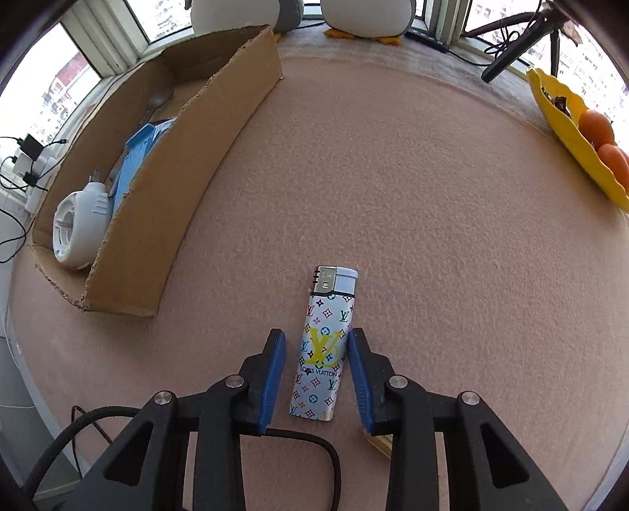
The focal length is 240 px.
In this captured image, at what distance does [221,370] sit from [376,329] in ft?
0.299

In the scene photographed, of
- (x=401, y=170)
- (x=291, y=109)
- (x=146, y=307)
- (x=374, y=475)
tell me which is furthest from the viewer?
(x=291, y=109)

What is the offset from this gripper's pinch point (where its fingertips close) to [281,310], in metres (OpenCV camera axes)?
(-0.020, -0.016, 0.003)

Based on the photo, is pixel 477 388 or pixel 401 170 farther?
pixel 401 170

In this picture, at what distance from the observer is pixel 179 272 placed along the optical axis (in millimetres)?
143

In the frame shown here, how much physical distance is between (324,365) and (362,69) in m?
0.265

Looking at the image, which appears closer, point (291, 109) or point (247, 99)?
point (247, 99)

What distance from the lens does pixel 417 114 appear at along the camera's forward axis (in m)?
0.158

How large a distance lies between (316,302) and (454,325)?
80mm

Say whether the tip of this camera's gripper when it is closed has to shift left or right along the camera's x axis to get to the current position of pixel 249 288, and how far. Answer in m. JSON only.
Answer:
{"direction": "left", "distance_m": 0.039}

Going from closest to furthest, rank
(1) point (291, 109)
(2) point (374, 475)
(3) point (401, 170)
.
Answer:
(2) point (374, 475) < (3) point (401, 170) < (1) point (291, 109)

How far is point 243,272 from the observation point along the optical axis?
0.139m

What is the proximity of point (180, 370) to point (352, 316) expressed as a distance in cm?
11.3

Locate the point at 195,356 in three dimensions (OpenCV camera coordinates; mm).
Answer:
(-74, 51, 130)

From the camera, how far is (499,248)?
12.8 centimetres

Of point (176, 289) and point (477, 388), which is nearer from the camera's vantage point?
point (477, 388)

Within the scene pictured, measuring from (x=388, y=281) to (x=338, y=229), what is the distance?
0.042m

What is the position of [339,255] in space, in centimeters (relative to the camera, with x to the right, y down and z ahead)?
(1.3, -1.0, 13.6)

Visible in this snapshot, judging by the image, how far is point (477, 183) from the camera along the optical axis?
140 millimetres

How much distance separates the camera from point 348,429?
0.113 metres

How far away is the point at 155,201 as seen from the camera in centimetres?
10.8

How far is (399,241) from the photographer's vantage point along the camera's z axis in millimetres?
135

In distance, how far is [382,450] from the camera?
0.100 metres

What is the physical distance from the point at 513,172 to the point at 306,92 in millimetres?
194

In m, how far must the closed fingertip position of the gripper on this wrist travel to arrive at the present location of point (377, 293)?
0.041

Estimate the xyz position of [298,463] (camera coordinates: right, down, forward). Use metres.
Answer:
(-0.010, 0.111, 0.110)

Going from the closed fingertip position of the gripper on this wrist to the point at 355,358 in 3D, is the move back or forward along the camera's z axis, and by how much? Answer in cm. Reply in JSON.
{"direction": "back", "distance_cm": 3.3}
